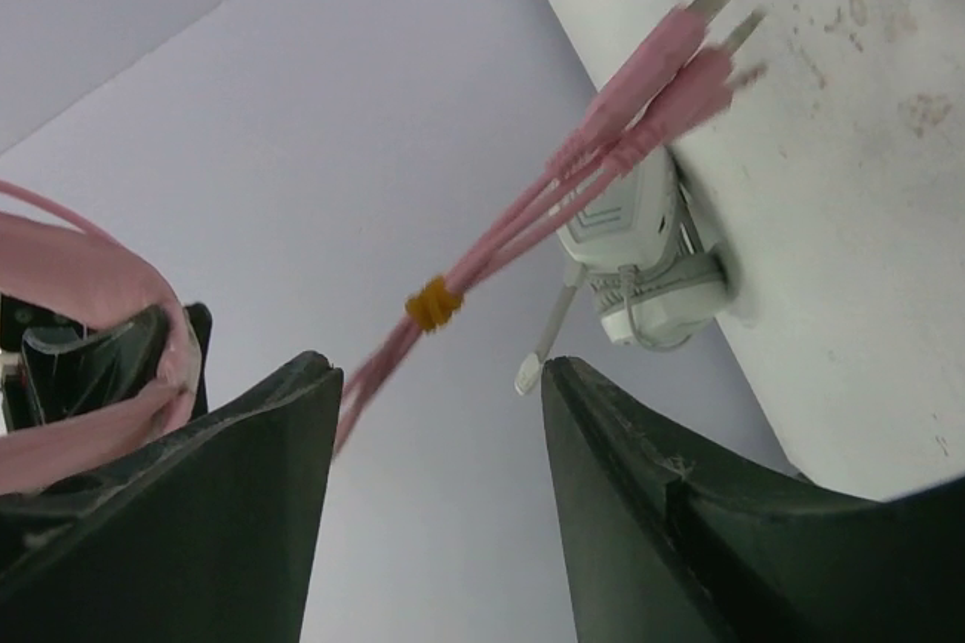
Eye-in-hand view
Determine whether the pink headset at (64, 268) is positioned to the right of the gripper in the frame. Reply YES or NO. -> NO.
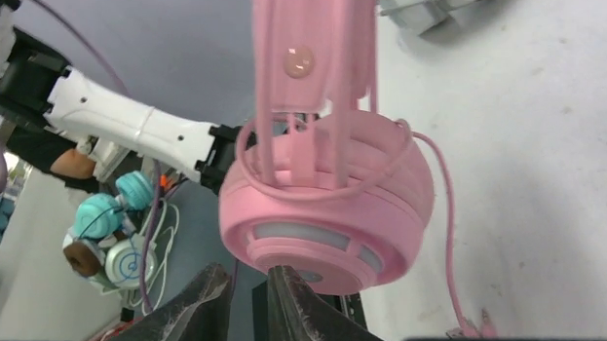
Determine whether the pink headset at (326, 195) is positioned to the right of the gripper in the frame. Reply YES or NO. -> YES.
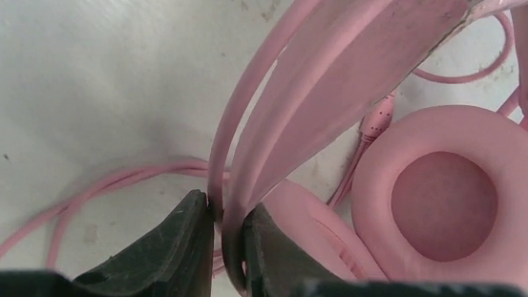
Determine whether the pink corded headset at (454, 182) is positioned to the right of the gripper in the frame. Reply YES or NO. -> YES.
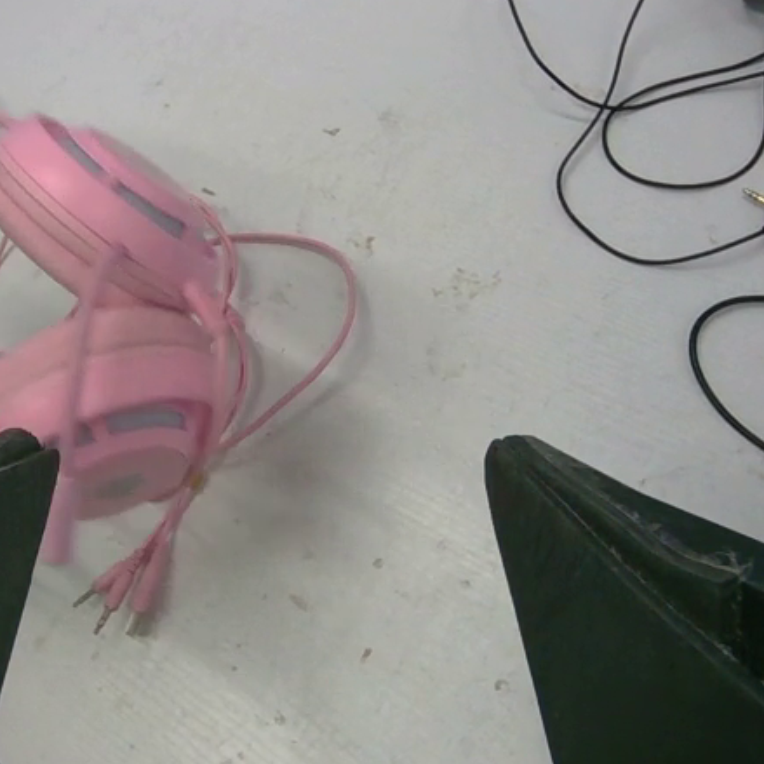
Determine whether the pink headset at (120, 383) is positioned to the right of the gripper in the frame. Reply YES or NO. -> NO.
